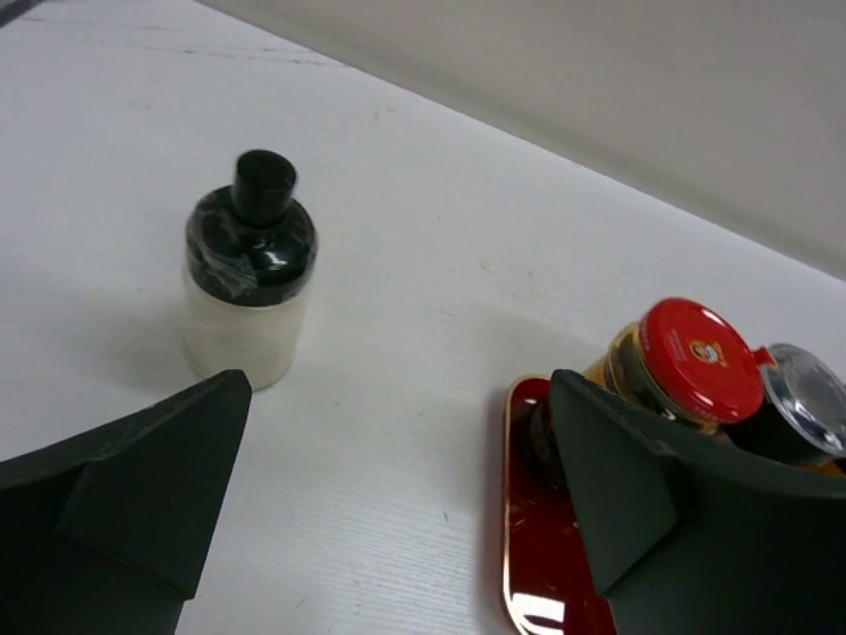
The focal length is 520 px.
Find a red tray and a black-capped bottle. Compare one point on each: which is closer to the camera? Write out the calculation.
Red tray: pixel (550, 598), depth ≈ 29.2 cm
Black-capped bottle: pixel (251, 238), depth ≈ 22.0 cm
Depths: 22.0 < 29.2
Closer to the camera: black-capped bottle
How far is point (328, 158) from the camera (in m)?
0.441
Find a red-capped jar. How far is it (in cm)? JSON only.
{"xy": [680, 363], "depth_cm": 23.3}
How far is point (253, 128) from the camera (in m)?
0.430
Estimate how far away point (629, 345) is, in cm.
25.5
